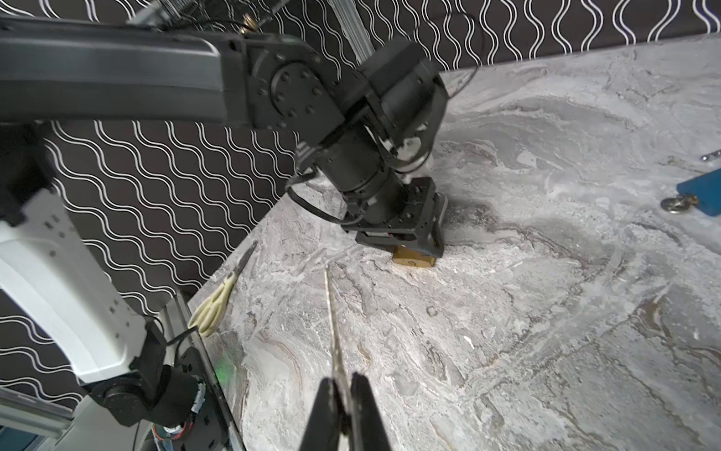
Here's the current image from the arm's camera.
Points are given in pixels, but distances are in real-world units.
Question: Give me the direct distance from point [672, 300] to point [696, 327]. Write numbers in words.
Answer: Two centimetres.

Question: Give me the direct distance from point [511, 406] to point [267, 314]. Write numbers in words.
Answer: Thirty-five centimetres.

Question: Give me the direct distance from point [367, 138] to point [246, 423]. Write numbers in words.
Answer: Thirty-five centimetres.

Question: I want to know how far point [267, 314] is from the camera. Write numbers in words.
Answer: Forty-eight centimetres.

